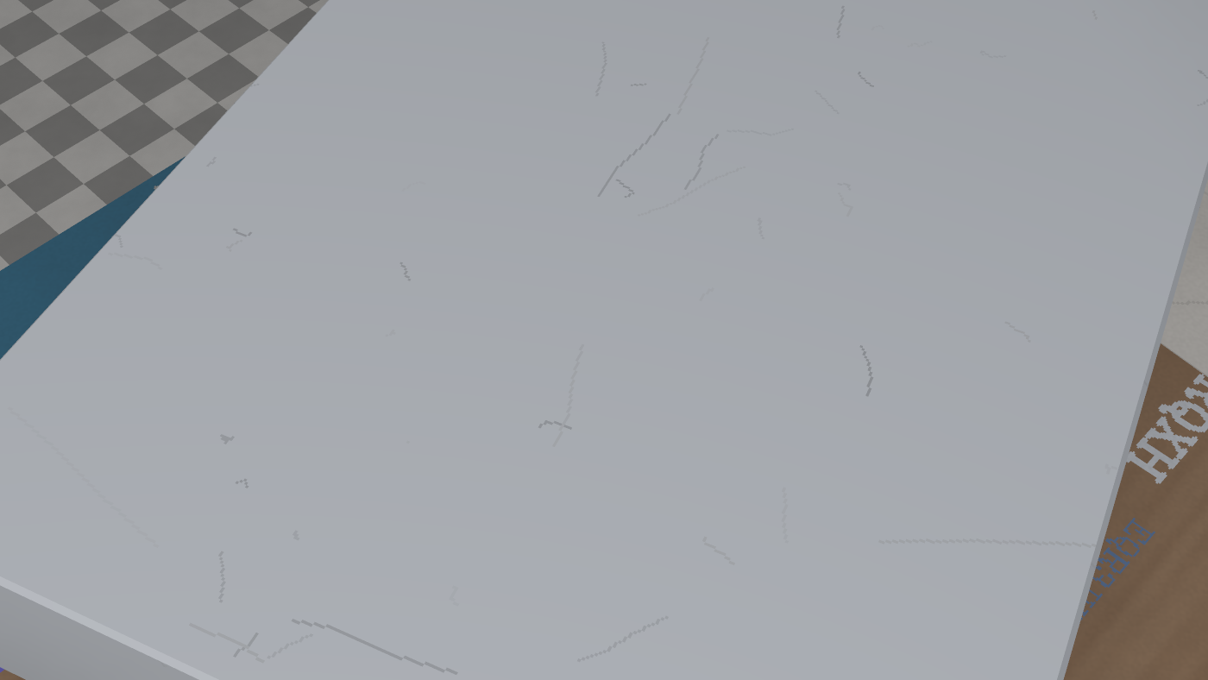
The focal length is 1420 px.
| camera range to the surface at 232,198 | 22 cm |
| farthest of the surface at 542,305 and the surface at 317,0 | the surface at 317,0 |
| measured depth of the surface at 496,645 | 17 cm |
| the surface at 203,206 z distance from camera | 22 cm |
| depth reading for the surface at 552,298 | 21 cm |
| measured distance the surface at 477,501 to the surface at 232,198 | 7 cm |
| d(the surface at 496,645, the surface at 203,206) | 9 cm |
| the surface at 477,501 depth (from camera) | 19 cm |
